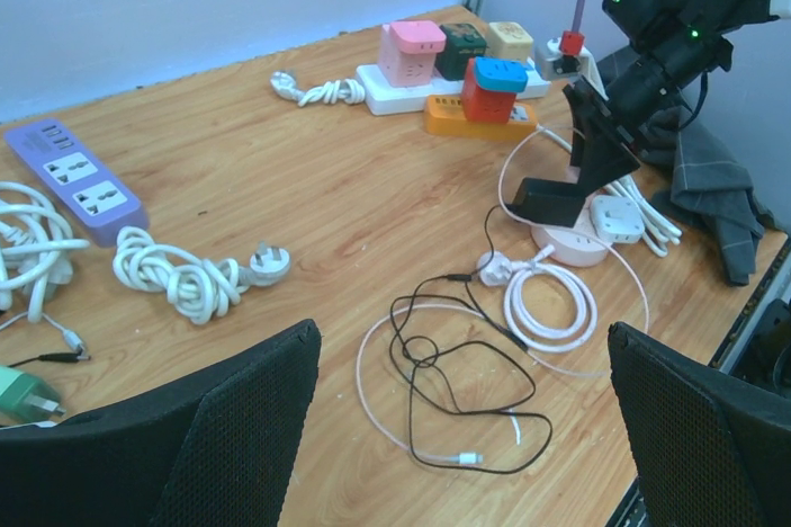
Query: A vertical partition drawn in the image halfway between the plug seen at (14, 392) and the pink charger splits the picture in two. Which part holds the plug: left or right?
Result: left
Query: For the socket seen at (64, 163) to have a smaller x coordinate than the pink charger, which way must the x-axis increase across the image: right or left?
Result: right
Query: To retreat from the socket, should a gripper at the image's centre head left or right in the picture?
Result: right
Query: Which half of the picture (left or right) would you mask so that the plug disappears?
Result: left
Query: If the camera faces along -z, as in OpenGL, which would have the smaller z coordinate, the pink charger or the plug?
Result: the pink charger
